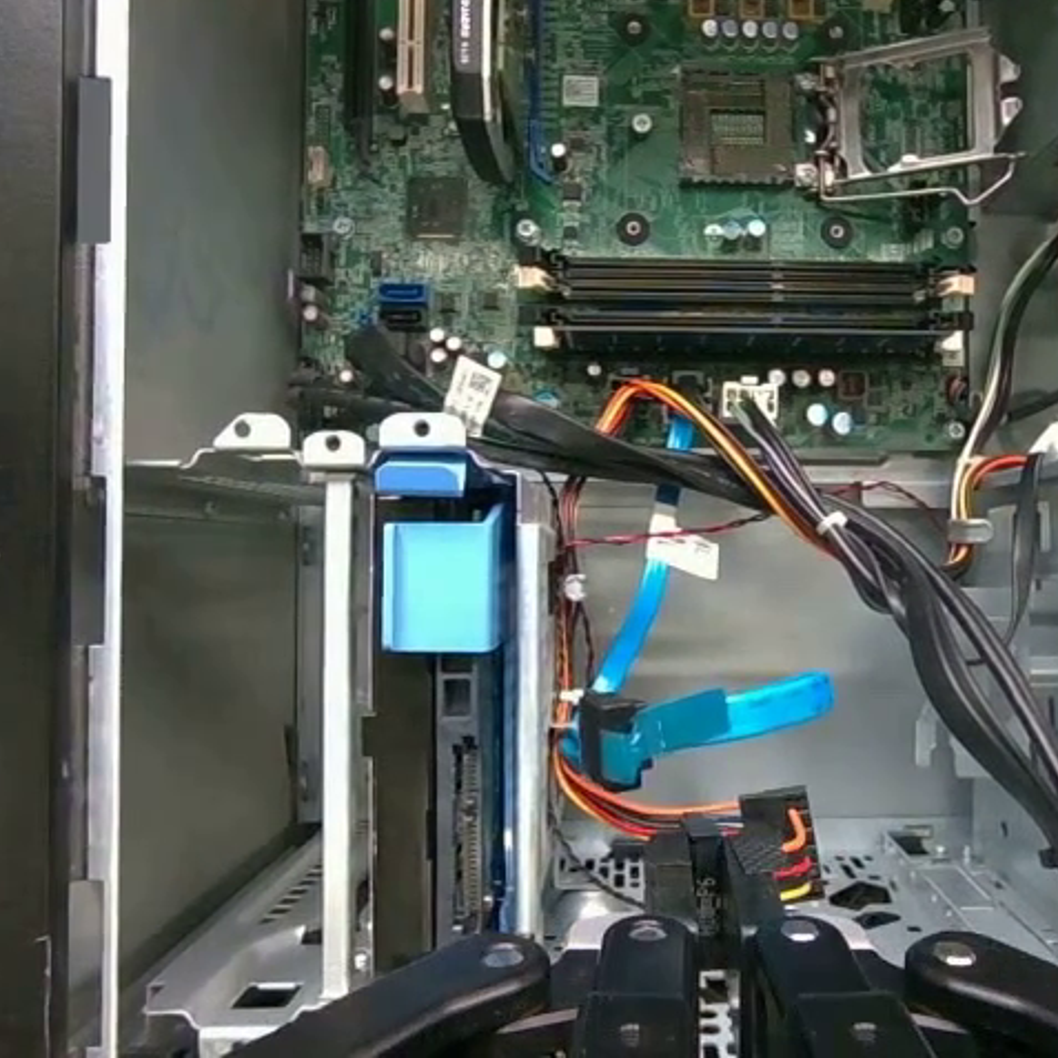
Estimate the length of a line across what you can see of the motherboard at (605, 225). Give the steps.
Physical span ≈ 24.3 cm
Edge pixels: (304, 225), (970, 225)
Apparent span = 970 - 304 = 666 px
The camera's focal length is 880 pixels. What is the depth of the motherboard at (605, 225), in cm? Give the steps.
Distance from the camera = focal length · physical span / apparent span = 880 · 24.3 / 666 = 32.1 cm
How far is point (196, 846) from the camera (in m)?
0.228
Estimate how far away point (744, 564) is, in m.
0.337
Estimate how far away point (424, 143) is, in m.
0.318
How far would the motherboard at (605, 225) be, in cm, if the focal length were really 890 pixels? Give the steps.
Distance from the camera = focal length · physical span / apparent span = 890 · 24.3 / 666 = 32.5 cm
